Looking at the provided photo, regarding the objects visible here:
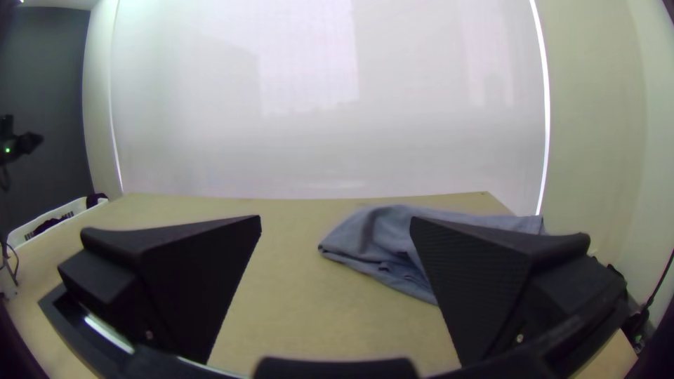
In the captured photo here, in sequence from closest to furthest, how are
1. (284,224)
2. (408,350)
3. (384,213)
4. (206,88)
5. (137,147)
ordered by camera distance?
(408,350)
(384,213)
(284,224)
(206,88)
(137,147)

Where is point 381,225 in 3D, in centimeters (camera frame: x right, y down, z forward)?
(6.3, 9.2, 33.4)

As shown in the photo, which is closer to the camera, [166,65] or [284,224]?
[284,224]

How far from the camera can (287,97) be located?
2.203 ft

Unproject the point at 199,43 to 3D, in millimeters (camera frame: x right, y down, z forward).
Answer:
(-488, -416, 680)

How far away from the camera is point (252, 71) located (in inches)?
26.47

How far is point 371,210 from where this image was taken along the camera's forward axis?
35.5cm

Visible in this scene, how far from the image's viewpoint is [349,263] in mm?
307

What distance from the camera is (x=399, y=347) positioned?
171 mm

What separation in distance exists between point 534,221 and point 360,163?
1.601 feet

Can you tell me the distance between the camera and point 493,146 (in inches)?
23.57

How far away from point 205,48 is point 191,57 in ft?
0.235

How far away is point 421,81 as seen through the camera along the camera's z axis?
0.603 m

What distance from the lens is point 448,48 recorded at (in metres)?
0.569

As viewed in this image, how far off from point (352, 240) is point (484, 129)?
52.2 centimetres

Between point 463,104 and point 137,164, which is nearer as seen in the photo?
point 463,104

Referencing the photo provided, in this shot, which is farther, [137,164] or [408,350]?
[137,164]

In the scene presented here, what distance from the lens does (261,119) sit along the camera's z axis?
697 millimetres

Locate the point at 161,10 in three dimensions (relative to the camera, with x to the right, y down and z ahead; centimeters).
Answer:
(-76.7, -65.7, 67.7)

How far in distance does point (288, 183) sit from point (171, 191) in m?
0.549

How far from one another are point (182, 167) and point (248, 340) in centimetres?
79.7

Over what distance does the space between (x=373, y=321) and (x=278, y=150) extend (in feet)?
1.895

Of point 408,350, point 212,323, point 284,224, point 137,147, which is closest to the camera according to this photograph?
point 212,323
